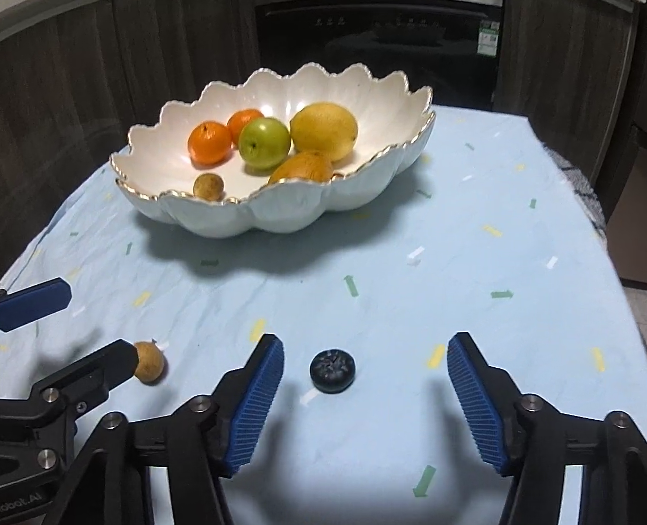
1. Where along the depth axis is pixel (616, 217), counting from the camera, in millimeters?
558mm
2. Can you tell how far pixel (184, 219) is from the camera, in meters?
0.181m
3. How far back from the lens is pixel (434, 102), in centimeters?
67.6cm
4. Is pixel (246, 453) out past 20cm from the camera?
no
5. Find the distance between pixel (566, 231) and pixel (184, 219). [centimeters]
26.5cm
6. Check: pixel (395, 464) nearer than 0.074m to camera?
no
